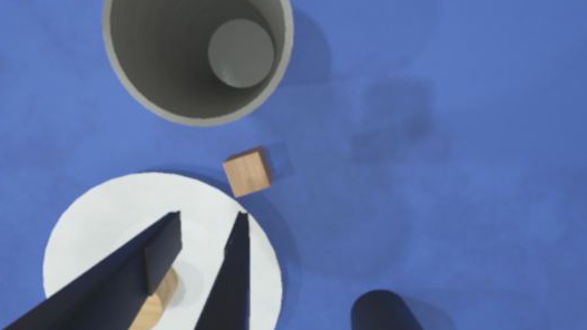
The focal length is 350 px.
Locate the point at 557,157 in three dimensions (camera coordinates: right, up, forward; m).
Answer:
(0.190, 0.005, 0.258)

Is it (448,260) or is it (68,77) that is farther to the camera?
(448,260)

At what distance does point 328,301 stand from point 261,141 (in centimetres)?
13.9

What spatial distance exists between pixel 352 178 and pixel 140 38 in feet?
0.55

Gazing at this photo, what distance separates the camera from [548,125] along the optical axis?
253 mm

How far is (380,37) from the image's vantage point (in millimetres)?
240

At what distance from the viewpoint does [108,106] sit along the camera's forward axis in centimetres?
25.2

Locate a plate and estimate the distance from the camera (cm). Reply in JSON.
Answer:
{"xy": [194, 267], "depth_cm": 27.5}

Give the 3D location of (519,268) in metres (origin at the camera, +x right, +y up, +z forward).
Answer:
(0.174, -0.079, 0.278)

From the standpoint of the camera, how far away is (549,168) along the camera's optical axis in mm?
260

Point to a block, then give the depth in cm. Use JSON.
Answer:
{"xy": [247, 171], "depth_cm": 23.6}

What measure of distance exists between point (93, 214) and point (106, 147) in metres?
0.05

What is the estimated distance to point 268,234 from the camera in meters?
0.27

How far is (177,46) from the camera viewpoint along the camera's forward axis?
191 mm

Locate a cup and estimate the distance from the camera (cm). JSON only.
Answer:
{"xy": [197, 34], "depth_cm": 21.3}

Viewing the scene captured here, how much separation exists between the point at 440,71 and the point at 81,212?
10.64 inches

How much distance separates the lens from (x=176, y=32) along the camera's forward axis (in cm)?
18.7

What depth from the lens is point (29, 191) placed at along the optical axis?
0.27 meters
